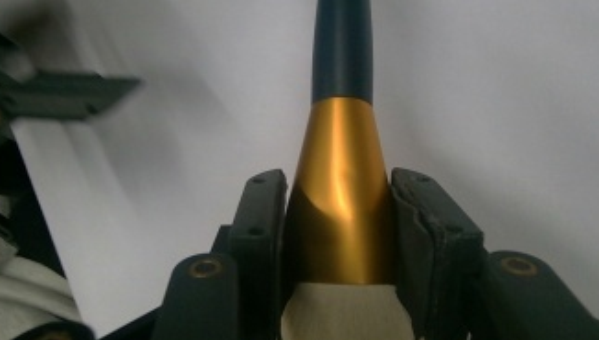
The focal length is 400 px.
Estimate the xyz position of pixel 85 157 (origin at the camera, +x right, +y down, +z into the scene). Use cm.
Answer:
(-10.6, -0.6, 19.8)

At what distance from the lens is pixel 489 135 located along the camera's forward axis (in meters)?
0.123

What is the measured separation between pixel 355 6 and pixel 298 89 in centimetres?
6.3

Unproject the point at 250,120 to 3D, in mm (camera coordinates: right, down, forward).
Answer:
(-20, -20, 161)

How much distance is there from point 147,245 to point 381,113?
112mm

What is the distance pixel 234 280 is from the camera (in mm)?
66

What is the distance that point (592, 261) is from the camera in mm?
105

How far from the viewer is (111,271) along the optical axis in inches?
7.01

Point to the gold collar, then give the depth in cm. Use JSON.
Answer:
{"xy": [339, 204], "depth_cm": 8.6}

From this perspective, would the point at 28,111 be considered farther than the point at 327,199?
Yes

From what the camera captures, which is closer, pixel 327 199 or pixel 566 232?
pixel 327 199

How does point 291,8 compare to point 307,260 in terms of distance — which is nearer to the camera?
point 307,260

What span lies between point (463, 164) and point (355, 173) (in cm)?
5.4

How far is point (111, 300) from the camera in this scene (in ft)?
0.574

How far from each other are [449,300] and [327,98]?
1.91 inches

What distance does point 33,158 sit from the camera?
214 millimetres

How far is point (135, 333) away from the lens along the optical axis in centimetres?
6.3

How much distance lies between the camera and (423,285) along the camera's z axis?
7.4cm
